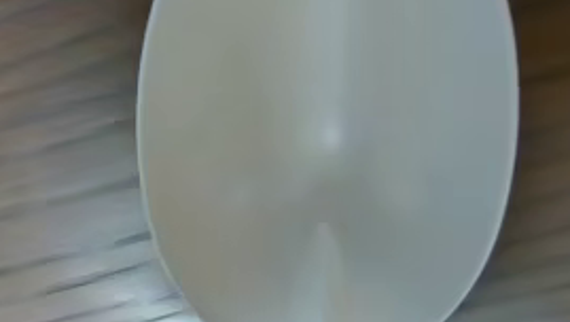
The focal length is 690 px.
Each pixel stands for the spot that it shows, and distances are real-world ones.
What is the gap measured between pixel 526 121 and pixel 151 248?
0.048 m

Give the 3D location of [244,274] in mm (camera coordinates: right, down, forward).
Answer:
(-5, 14, 83)

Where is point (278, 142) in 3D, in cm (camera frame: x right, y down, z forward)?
(-0.1, -0.2, 7.6)

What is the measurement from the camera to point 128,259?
88 millimetres

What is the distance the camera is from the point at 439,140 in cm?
7.5

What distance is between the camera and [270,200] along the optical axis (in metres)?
0.079

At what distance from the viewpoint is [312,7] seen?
0.071 m

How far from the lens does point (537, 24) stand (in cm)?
7.1

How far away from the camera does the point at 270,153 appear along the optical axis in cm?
7.7

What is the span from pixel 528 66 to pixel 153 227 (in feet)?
0.153

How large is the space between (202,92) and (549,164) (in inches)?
1.55

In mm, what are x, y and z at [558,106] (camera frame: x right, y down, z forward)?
(30, -6, 74)

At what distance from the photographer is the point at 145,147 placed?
0.080m

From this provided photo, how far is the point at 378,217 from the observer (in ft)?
0.257

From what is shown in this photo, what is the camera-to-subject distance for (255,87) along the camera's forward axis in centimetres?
7.5

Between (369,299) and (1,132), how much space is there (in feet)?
0.159

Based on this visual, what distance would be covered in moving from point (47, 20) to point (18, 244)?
0.099 ft
